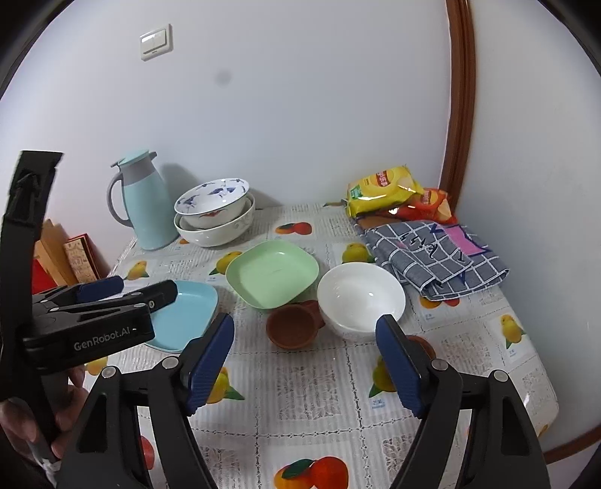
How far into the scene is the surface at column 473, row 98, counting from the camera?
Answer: around 39.9 cm
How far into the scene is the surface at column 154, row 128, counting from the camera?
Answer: around 43.3 cm
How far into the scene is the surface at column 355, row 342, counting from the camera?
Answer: around 30.8 cm
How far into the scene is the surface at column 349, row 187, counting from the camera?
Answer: around 54.9 cm
